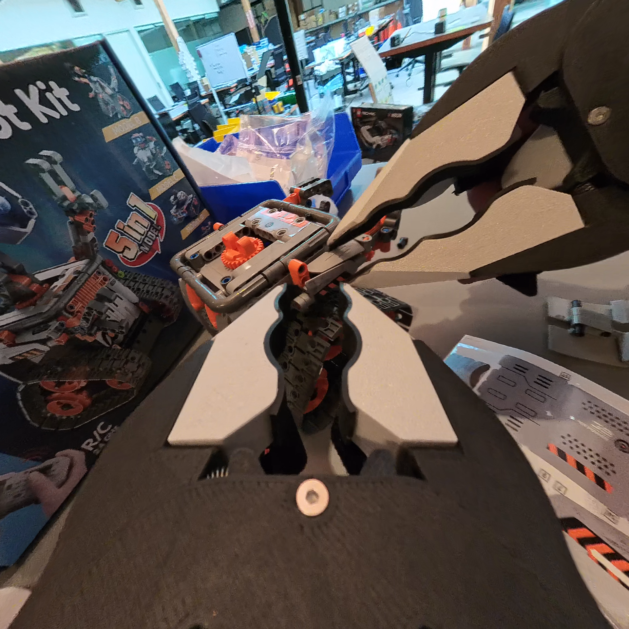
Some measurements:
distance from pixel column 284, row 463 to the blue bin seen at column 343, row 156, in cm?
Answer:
~43 cm
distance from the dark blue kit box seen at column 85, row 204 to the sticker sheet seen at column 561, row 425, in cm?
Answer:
~34 cm
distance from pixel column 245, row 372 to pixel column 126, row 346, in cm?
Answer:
~21 cm
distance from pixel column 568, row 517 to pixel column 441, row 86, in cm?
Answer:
~372 cm
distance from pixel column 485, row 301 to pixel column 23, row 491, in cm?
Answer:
~38 cm
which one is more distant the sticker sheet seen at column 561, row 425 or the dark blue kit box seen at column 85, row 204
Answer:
the dark blue kit box
